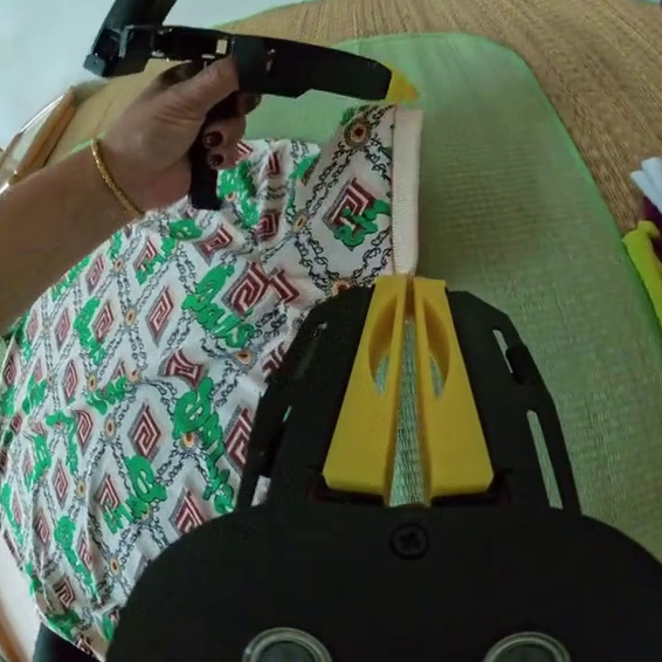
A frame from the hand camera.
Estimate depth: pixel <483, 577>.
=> 4.1 cm
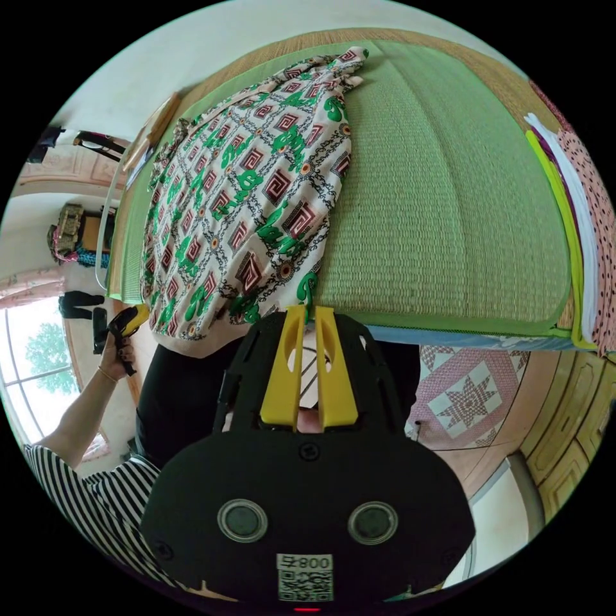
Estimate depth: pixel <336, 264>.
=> 18.0 cm
